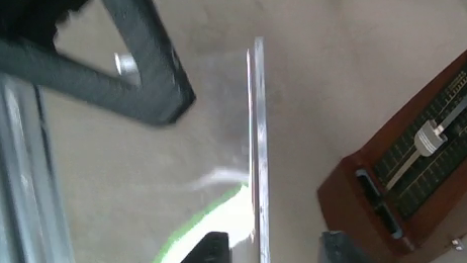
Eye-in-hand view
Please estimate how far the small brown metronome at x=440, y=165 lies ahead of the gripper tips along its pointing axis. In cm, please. 11.5 cm
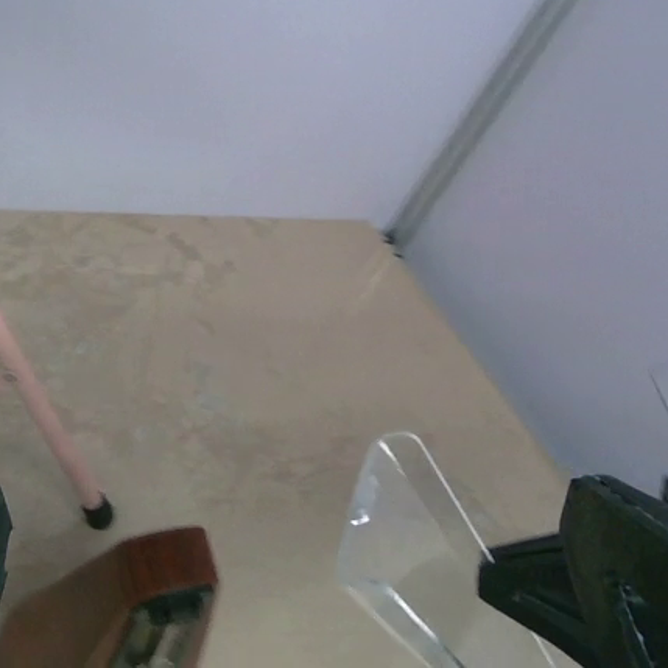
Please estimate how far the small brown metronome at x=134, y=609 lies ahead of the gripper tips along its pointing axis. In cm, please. 8.0 cm
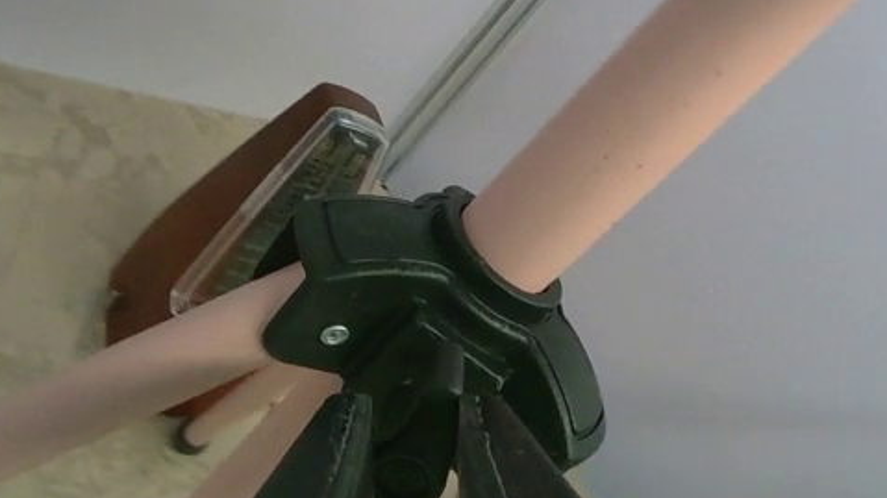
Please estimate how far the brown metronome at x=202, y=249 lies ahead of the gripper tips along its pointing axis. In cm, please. 25.4 cm
